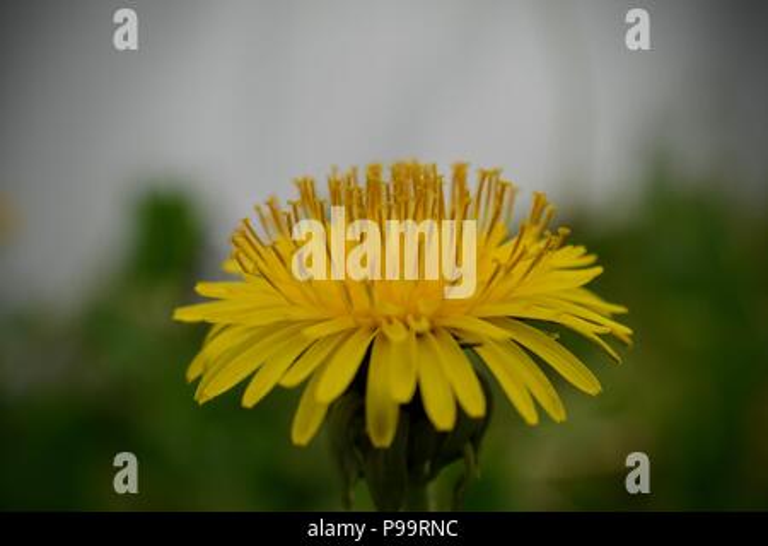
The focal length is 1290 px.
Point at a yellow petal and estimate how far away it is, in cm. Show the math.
Location: (379, 396)
Opposite edges: (379, 333), (381, 446)
Size in the image = √((381 − 379)² + (446 − 333)²) = 113 px
Real size ≈ 1.0 cm
Depth = focal length × real size / size in the image = 1290 × 1.0 / 113 = 11.4 cm
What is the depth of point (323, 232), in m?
0.130
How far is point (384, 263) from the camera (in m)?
0.125
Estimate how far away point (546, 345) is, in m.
0.125
